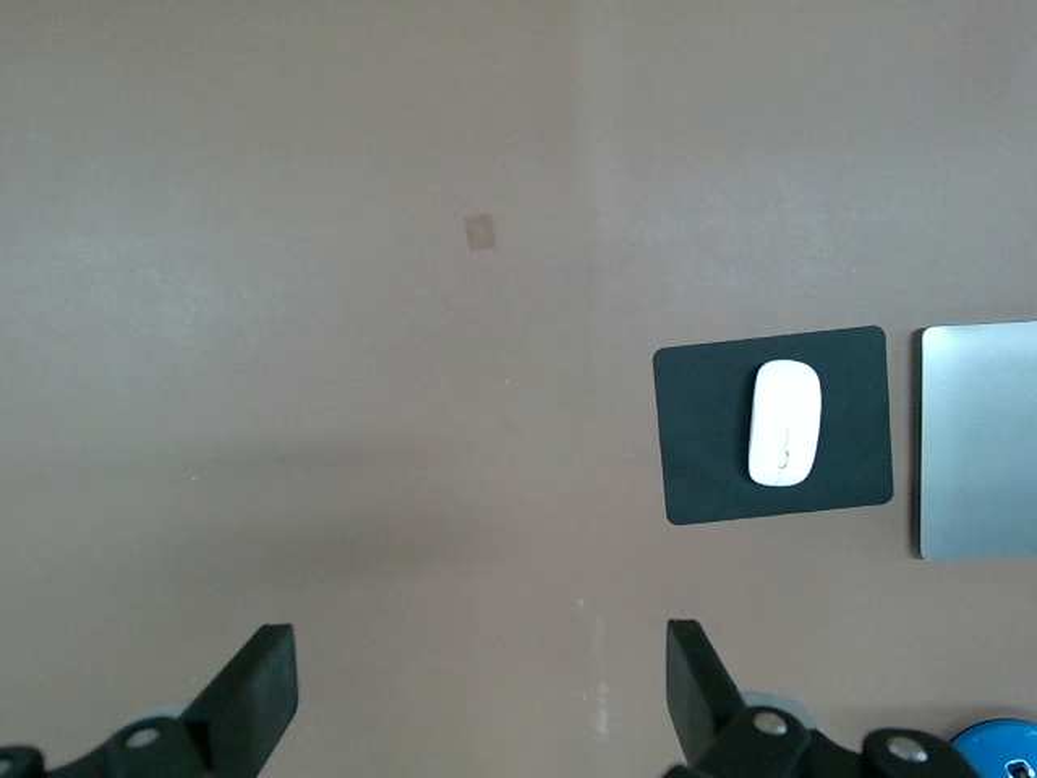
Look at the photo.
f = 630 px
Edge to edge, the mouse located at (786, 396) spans 5.8 cm.
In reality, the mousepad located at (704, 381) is 20.6 cm wide.
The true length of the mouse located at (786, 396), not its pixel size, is 11.1 cm.
